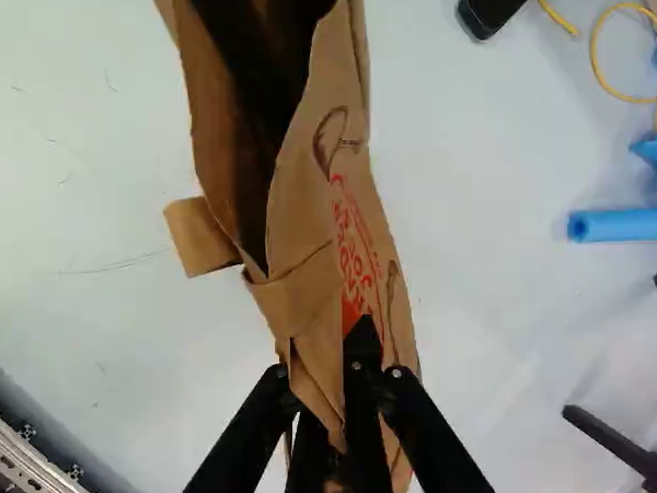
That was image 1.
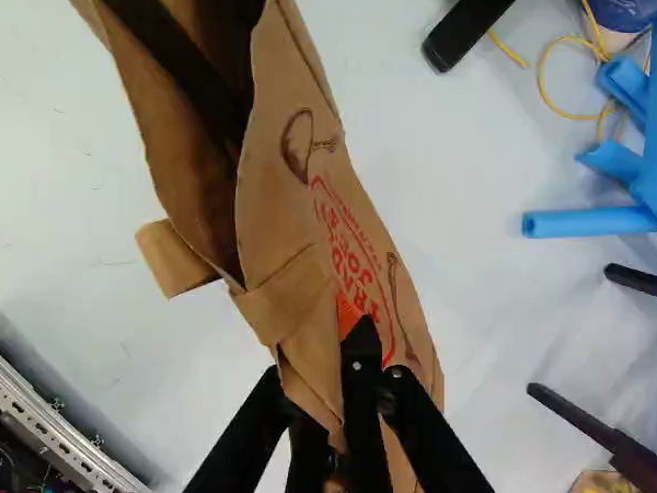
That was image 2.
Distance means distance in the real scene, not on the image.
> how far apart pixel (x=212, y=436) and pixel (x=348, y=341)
~60.1 centimetres
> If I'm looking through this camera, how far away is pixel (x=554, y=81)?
~51.5 centimetres
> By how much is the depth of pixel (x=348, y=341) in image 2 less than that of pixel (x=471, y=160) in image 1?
28.2 centimetres
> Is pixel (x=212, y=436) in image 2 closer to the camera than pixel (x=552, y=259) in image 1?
no
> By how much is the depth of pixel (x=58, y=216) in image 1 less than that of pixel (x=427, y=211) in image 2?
15.1 centimetres
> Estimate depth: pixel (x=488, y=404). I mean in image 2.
~62.0 centimetres
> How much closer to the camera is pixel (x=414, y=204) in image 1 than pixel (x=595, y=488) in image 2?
26.0 centimetres
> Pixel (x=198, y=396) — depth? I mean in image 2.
~52.5 centimetres
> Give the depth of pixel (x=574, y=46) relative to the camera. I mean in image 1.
~40.9 centimetres
